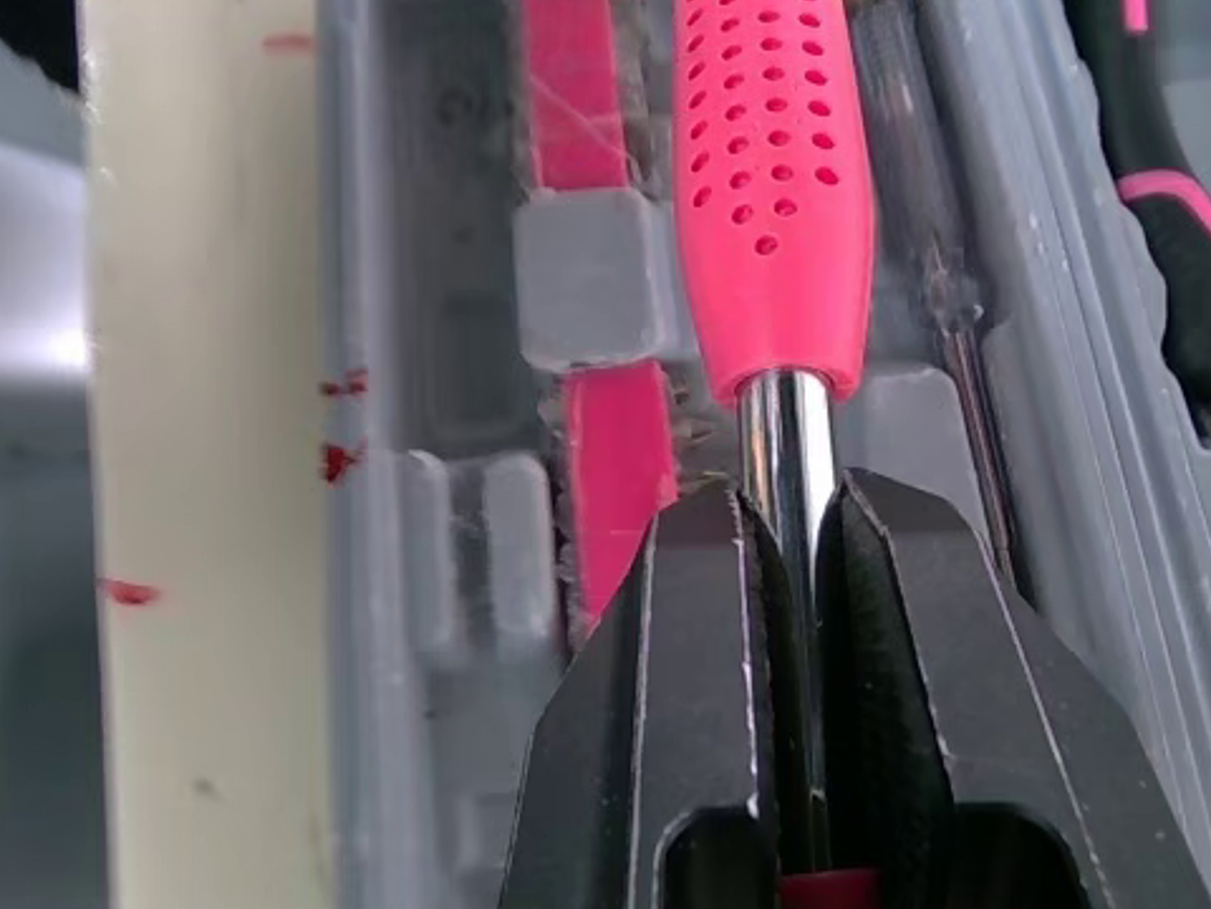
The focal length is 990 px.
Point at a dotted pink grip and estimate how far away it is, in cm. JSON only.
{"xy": [773, 172], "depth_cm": 10.0}
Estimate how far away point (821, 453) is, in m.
0.09
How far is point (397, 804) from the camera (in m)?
0.13
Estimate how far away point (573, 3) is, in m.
0.17
